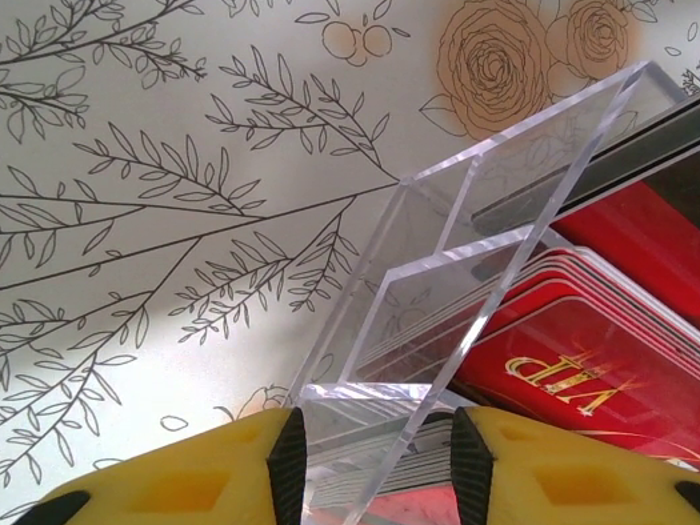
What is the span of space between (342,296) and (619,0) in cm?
13.2

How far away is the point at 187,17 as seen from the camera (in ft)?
0.382

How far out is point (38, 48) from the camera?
0.352 feet

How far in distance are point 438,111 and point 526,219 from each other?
0.062m

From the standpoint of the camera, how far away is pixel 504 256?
0.290 feet

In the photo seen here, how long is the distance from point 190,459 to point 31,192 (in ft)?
0.232

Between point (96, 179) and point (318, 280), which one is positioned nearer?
point (96, 179)

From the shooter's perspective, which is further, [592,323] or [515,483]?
[592,323]

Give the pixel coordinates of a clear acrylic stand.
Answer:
(472, 228)

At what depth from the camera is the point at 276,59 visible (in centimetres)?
12.4

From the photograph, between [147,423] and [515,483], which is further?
[147,423]

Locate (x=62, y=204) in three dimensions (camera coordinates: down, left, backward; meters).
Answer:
(-0.012, 0.061, -0.112)

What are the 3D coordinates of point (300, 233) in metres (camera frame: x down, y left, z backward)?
(-0.007, 0.012, -0.132)

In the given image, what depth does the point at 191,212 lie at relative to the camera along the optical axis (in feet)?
0.399

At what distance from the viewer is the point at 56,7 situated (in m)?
0.107

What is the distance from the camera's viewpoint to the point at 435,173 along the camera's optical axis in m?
0.139

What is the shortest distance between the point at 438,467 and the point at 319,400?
3.7 cm

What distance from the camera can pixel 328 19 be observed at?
128 millimetres
